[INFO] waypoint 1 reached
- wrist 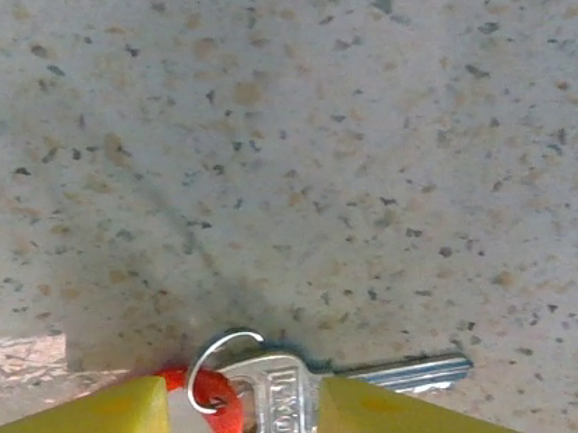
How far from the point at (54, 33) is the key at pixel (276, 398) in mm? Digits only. 79
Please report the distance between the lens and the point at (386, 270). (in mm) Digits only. 106
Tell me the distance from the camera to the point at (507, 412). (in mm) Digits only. 121
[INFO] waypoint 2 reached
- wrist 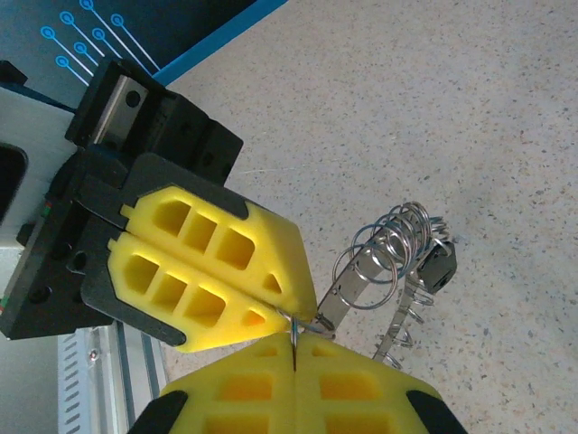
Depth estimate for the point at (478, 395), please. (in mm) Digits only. 230
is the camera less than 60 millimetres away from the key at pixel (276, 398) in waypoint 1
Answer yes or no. no
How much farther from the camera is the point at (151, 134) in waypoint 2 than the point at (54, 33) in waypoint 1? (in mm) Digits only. 57
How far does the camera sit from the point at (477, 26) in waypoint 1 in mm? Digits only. 95
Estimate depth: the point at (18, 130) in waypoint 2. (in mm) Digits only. 109
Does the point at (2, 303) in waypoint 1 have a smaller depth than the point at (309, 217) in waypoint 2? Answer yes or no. yes
